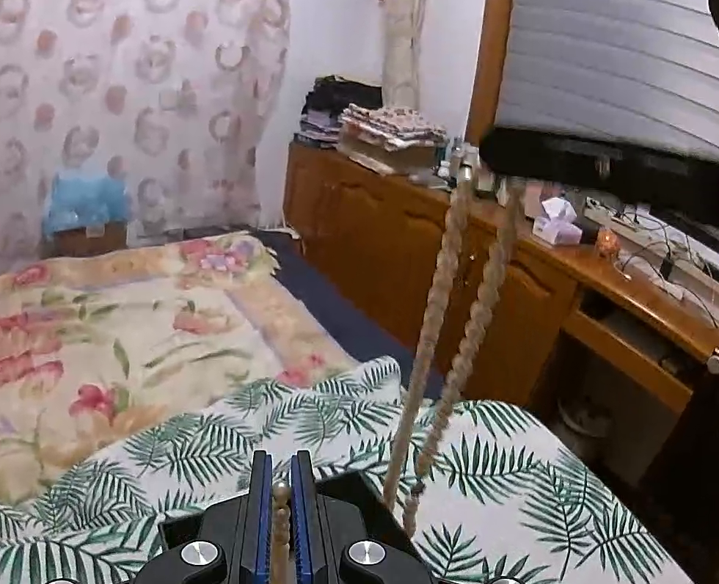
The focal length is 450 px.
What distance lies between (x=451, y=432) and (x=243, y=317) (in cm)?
74.1

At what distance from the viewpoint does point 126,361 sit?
2.647ft

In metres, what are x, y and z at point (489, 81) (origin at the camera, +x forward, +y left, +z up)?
(1.728, -0.578, 0.898)

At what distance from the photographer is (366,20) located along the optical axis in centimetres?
203.1

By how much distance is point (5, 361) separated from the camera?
71.0 centimetres

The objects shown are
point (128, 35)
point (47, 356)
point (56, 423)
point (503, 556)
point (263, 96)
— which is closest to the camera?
point (503, 556)

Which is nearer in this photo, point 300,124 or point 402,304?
point 402,304

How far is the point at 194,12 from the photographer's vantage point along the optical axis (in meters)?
1.558

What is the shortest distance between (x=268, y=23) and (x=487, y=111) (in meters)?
1.028

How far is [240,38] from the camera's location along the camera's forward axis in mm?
1727

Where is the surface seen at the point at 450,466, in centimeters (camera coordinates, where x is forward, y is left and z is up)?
(35.8, -8.1, -14.4)

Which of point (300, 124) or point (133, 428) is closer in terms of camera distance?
point (133, 428)

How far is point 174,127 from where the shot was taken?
174.9 cm

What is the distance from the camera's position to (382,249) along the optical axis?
5.795 ft

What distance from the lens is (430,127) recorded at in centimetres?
174.4

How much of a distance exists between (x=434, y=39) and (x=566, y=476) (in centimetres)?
201.4

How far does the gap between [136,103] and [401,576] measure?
198.5cm

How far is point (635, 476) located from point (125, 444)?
162.4 cm

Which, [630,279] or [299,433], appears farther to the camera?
[630,279]

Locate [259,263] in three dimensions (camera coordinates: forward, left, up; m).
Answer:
(1.310, 0.292, 0.088)

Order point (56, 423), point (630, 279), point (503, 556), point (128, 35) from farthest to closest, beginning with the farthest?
point (128, 35) > point (630, 279) > point (56, 423) > point (503, 556)

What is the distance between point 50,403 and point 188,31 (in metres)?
1.628

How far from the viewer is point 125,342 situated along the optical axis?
0.860 meters
